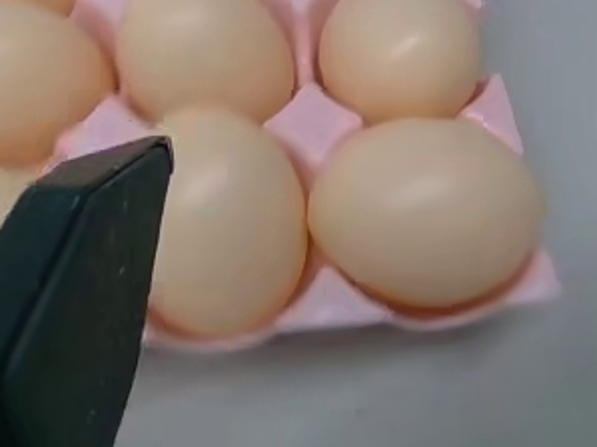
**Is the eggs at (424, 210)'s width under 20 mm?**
no

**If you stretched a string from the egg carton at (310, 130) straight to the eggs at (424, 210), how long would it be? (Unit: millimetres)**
A string stretched from the egg carton at (310, 130) to the eggs at (424, 210) would measure 36 mm.

